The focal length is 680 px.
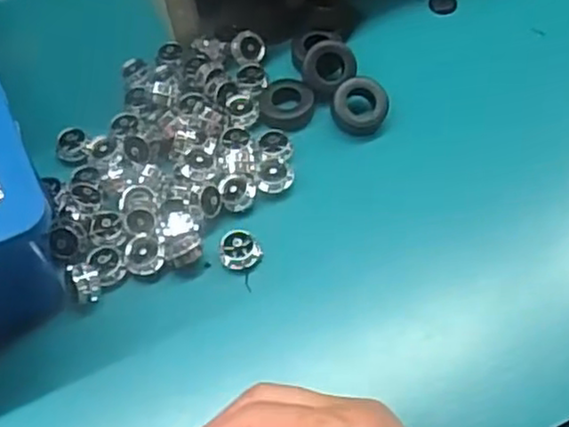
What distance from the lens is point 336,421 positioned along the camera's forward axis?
0.262 meters

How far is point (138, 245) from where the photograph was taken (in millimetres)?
422

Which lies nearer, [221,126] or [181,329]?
[181,329]

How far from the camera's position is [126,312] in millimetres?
417

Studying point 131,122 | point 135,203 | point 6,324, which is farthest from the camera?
point 131,122

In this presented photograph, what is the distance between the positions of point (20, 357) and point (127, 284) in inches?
2.98

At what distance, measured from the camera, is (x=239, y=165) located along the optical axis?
0.455 metres

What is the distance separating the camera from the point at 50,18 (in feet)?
1.961

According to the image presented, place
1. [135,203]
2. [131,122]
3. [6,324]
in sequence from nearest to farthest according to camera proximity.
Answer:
[6,324] < [135,203] < [131,122]

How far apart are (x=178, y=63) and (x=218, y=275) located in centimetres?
18.1

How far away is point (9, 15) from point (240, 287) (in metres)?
0.337

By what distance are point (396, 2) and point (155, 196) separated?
270mm

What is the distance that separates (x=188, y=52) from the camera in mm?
517

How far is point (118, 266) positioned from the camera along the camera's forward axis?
1.371ft

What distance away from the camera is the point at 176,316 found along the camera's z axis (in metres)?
0.423

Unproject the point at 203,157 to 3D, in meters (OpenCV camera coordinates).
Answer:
(-0.053, -0.037, 0.445)

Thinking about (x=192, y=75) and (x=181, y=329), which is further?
(x=192, y=75)

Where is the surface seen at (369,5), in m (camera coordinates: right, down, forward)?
(0.069, -0.170, 0.567)

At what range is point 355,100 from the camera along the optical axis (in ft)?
1.654

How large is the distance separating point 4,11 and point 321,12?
26.9 centimetres

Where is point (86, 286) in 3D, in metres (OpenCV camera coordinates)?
(-0.118, 0.043, 0.404)

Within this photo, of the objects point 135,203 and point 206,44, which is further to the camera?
point 206,44

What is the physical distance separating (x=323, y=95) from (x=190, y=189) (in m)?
0.128
